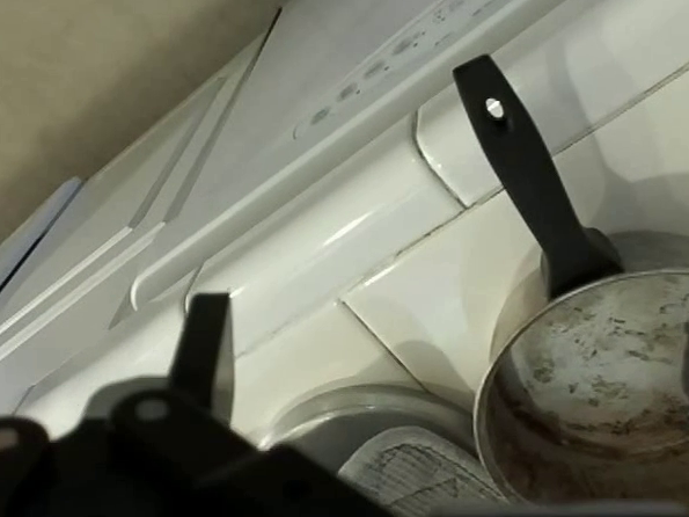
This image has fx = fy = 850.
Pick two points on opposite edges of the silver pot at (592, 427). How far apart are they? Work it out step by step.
True span ~ 13.3 cm
Edge pixels: (481, 456), (661, 233)
Span in pixels = sqrt((661 - 481)**2 + (456 - 233)**2) = 287 px
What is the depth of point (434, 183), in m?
0.40
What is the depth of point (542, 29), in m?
0.38
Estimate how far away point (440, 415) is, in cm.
44.0
